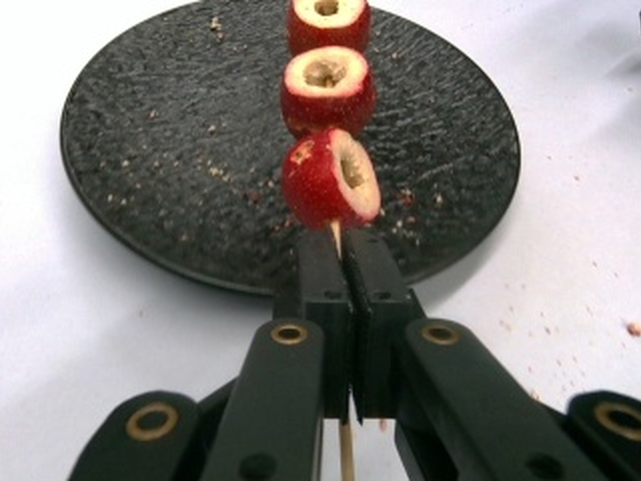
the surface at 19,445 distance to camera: 13 cm
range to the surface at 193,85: 22 cm
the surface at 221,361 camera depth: 15 cm
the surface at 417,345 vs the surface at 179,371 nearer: the surface at 417,345
